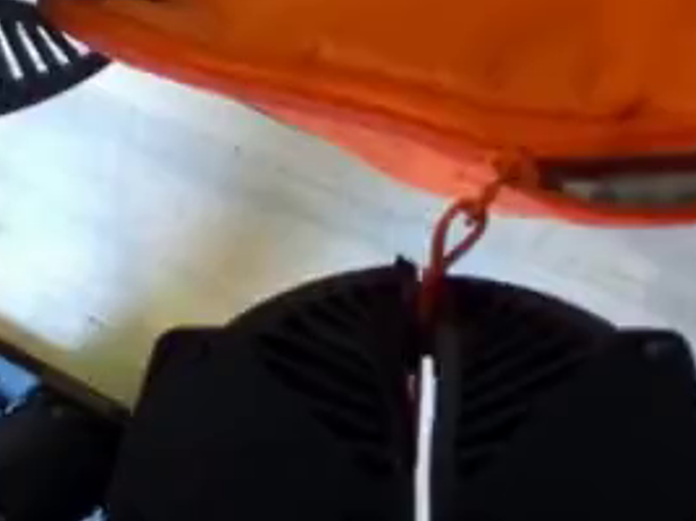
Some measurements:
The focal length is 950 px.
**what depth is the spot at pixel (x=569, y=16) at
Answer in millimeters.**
217 mm

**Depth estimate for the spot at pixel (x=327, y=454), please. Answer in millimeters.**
125 mm

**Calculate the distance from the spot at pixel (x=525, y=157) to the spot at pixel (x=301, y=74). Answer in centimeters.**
6 cm

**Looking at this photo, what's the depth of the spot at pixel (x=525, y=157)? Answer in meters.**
0.20 m

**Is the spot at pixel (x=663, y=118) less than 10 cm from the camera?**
nope

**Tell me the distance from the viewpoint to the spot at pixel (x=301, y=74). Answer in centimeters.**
23 cm

